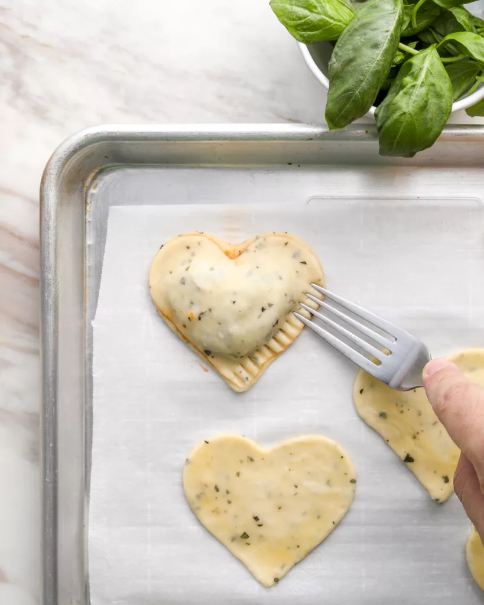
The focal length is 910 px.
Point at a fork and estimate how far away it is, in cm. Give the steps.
Location: (395, 347)
Edge pixels: (299, 303), (423, 384)
Size in the image = √((423 - 299)² + (384 - 303)²) = 148 px
Physical size ≈ 7.0 cm
Depth = focal length × physical size / size in the image = 910 × 7.0 / 148 = 43.0 cm
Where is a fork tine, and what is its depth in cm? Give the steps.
Location: (361, 312)
Edge pixels: (311, 285), (404, 333)
Size in the image = √((404 - 311)² + (333 - 285)²) = 105 px
Physical size ≈ 5.0 cm
Depth = focal length × physical size / size in the image = 910 × 5.0 / 105 = 43.3 cm
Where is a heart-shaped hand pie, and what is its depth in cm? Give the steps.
Location: (269, 498)
Edge pixels: (185, 494), (351, 500)
Size in the image = √((351 - 185)² + (500 - 494)²) = 166 px
Physical size ≈ 8.0 cm
Depth = focal length × physical size / size in the image = 910 × 8.0 / 166 = 43.9 cm
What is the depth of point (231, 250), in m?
0.440
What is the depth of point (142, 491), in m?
0.442
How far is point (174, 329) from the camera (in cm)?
44.2
